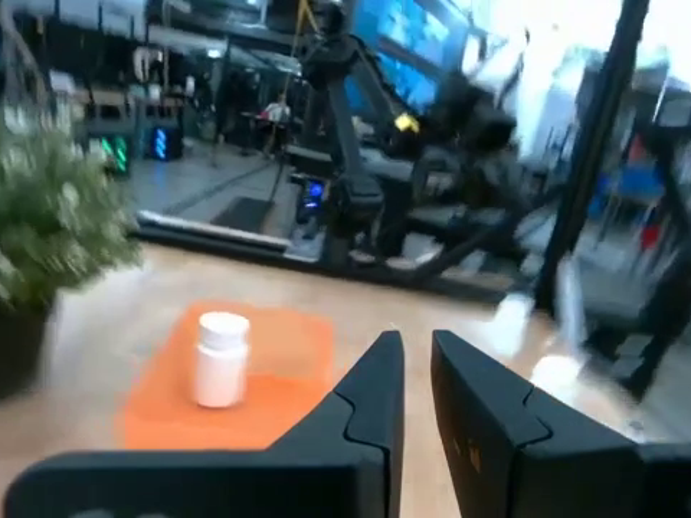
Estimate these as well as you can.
Measured in 3D, the distance from point (84, 71) to point (101, 98) is 285 millimetres.
Measured in 3D, the distance from point (16, 272) to point (523, 229) is 931 millimetres.
Measured in 3D, the distance from point (323, 386) to point (114, 30) is 5269 millimetres.
In camera coordinates, point (114, 30) has a depth of 4628 millimetres.
From the lens, point (101, 98) is about 4762 millimetres away.
